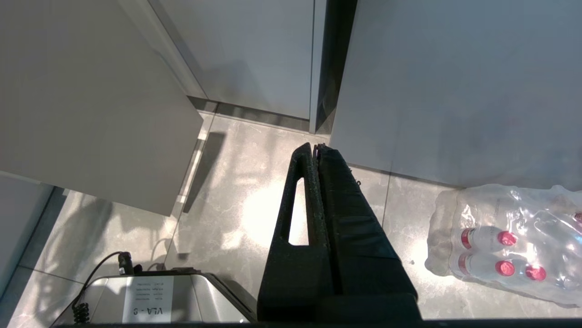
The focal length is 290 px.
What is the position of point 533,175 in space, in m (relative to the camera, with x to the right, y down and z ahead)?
(0.465, 0.017, 0.557)

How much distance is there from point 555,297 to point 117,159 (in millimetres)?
862

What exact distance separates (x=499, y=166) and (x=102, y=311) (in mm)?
846

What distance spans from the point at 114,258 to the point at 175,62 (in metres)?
0.51

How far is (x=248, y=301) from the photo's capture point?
68.2cm

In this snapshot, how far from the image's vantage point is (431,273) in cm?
67.2

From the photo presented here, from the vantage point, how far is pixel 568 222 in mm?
550

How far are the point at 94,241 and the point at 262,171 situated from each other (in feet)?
1.53

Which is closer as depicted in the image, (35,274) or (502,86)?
(502,86)

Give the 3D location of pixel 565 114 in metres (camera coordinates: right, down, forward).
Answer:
(0.369, -0.071, 0.389)

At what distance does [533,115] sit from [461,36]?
7.49 inches

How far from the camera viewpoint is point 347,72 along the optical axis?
0.42m

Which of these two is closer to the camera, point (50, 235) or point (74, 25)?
point (74, 25)

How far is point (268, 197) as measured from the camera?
2.456 ft

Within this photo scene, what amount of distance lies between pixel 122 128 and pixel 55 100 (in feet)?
0.40

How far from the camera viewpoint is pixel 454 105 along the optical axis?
427 mm

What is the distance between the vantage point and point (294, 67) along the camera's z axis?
1.800ft

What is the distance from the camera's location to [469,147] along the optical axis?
52.1cm

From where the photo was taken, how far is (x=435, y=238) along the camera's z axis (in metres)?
0.69

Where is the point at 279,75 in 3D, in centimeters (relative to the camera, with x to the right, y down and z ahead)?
(-2.8, -18.2, 58.1)
